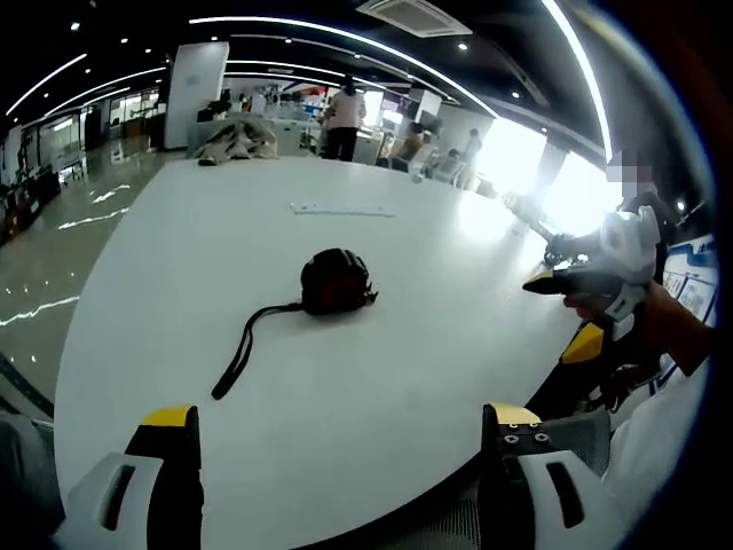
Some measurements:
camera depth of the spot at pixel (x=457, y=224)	82 centimetres.
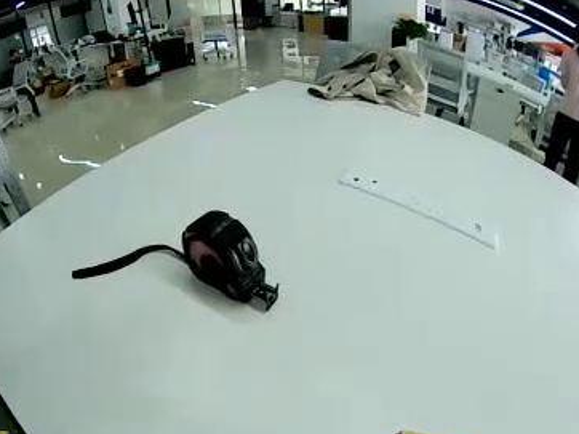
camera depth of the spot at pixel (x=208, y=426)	24 centimetres.
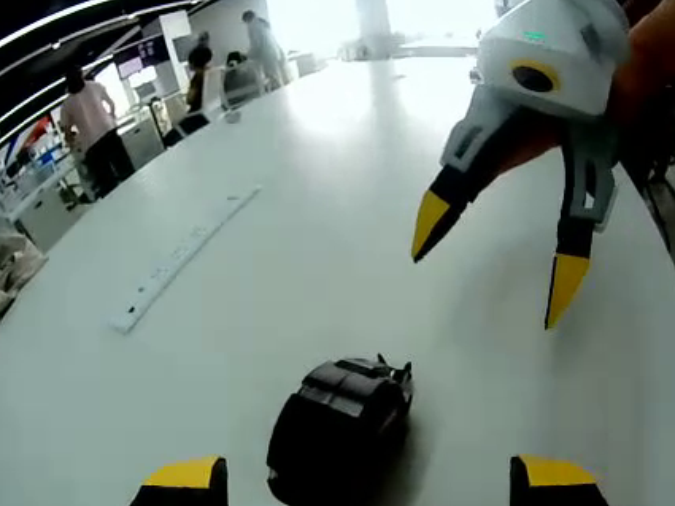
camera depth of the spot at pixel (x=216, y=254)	40 centimetres.
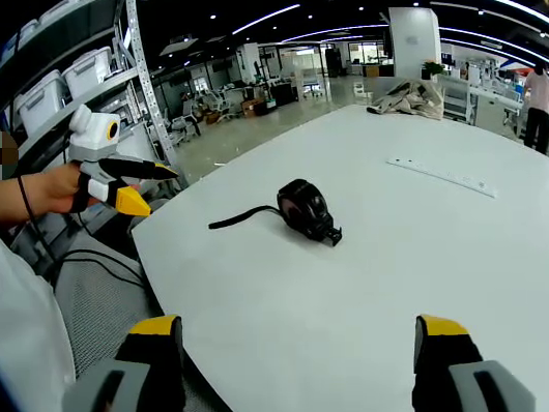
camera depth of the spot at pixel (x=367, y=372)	17 centimetres.
